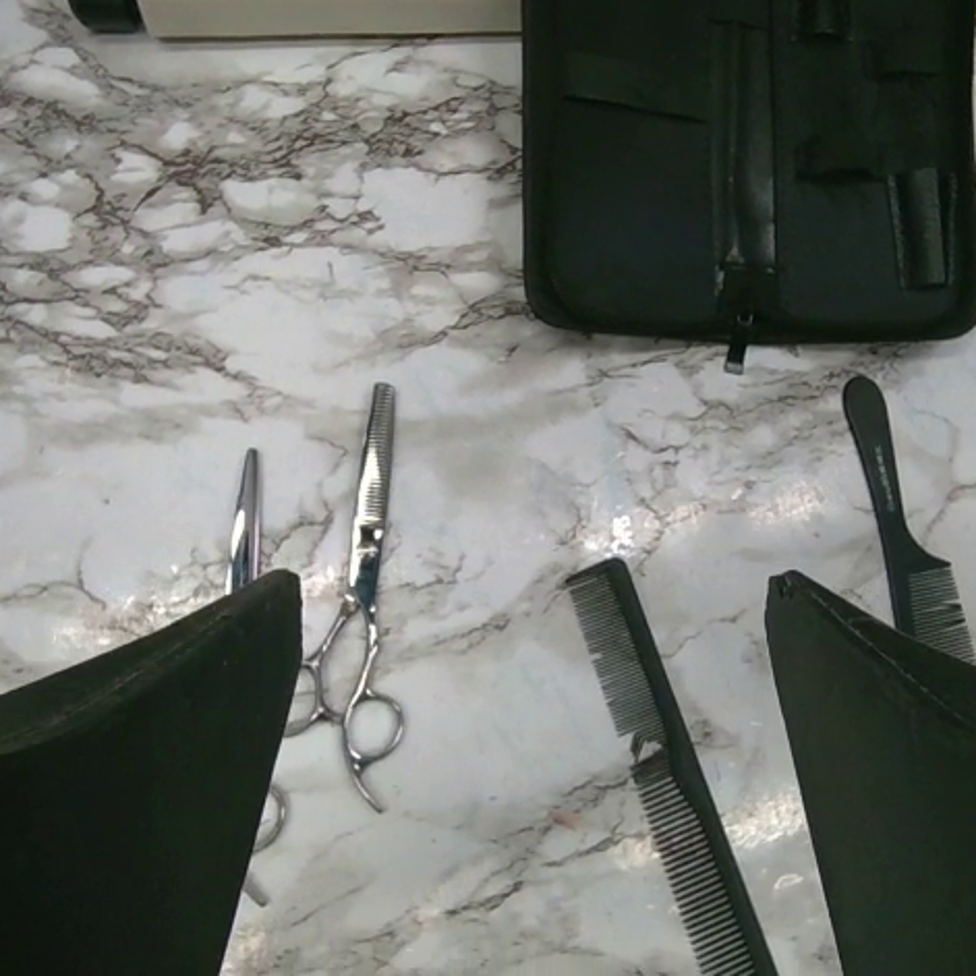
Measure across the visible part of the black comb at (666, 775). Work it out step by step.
True size ≈ 2.7 cm
Opposite edges: (637, 786), (700, 764)
Size in the image = sqrt((700 - 637)^2 + (786 - 764)^2) = 67 px
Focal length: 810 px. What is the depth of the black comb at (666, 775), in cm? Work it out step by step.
Depth = focal length * true size / size in the image = 810 * 2.7 / 67 = 32.6 cm
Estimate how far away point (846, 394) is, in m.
0.379
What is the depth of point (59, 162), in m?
0.338
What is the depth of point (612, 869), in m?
0.317
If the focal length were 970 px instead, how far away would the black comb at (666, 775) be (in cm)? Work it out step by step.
Depth = focal length * true size / size in the image = 970 * 2.7 / 67 = 39.1 cm
